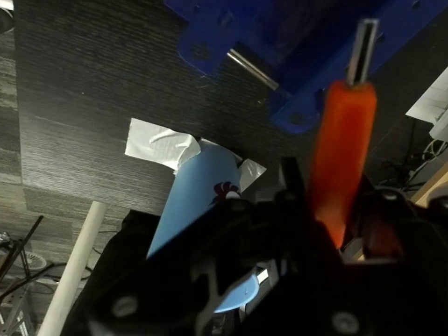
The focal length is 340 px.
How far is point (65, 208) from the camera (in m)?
2.006
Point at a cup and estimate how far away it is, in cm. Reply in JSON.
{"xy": [199, 181], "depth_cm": 32.0}
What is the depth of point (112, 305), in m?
0.075
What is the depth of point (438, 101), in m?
1.174
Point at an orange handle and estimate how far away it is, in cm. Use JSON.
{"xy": [344, 125], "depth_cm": 11.9}
